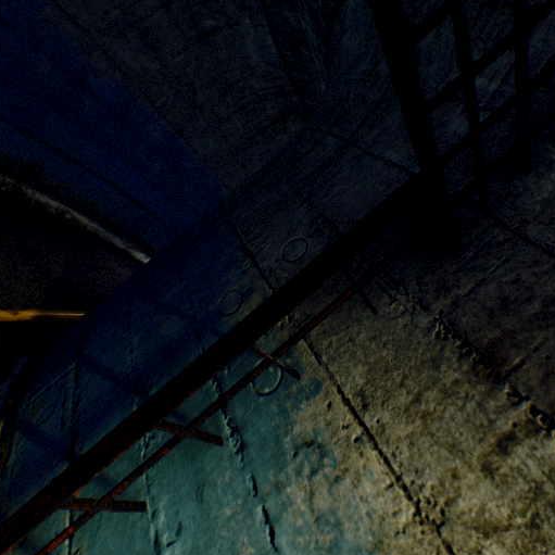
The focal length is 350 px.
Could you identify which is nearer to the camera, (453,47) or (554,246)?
(554,246)

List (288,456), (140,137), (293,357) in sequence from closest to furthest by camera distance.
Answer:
1. (288,456)
2. (293,357)
3. (140,137)

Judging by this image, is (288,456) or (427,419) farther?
(288,456)

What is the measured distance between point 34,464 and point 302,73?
3.79 metres

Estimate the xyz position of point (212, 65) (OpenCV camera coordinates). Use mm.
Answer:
(-685, -2268, 3605)

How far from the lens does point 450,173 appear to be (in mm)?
1118

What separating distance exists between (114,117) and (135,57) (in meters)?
0.65

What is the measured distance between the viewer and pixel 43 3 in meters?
2.37

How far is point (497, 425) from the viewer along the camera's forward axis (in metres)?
0.76

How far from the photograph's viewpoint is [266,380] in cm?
113

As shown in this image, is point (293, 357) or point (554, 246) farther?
point (293, 357)

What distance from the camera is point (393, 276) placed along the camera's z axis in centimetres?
107

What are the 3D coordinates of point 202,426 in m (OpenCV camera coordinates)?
(-0.23, 0.47, 1.18)

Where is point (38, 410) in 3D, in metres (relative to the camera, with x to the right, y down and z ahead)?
(-1.07, 0.59, 1.71)

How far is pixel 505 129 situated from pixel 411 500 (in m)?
1.09

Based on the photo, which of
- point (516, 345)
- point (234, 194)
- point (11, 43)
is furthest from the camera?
point (11, 43)

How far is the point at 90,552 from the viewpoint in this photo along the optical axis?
3.82 feet

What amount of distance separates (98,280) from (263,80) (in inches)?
112

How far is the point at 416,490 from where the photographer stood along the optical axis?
784 millimetres

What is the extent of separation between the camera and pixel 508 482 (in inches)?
27.7

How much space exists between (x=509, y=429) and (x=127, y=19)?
3.69m

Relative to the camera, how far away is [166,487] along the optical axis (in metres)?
1.13

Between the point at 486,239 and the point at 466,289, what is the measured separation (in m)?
0.17
